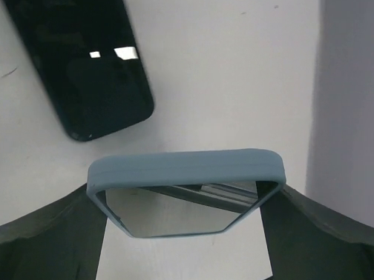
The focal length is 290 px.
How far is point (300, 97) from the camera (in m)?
0.32
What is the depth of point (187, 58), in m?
0.25
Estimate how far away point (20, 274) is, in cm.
6.6
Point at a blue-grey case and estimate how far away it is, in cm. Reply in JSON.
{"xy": [186, 175], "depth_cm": 9.8}
